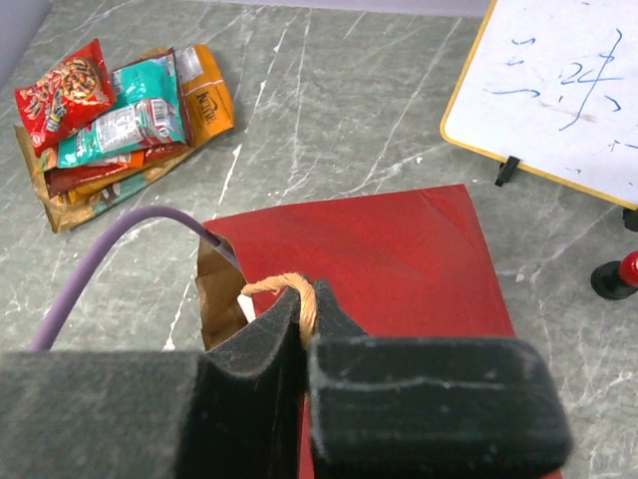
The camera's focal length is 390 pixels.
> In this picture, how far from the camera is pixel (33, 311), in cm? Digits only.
55
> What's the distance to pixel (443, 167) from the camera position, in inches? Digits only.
20
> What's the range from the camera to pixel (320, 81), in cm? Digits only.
60
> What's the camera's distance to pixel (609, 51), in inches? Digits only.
16
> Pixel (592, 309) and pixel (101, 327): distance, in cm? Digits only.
61
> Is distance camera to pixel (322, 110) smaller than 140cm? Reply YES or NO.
YES
